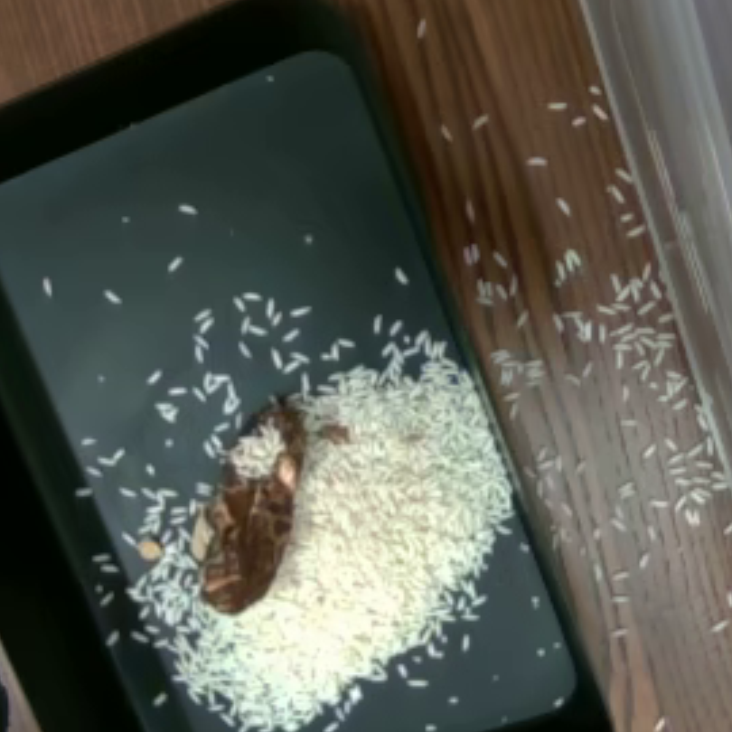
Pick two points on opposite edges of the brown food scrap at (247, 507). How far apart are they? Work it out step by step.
Actual size ≈ 2.5 cm
Edge pixels: (216, 503), (291, 514)
Size in the image = √((291 − 216)² + (514 − 503)²) = 76 px
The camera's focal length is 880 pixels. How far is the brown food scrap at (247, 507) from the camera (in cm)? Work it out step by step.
Distance from the camera = focal length × actual size / size in the image = 880 × 2.5 / 76 = 28.9 cm
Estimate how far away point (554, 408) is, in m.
0.303
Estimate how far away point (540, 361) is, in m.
0.301
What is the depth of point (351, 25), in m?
0.268
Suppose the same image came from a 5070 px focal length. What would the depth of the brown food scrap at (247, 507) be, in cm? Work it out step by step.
Distance from the camera = focal length × actual size / size in the image = 5070 × 2.5 / 76 = 166.8 cm
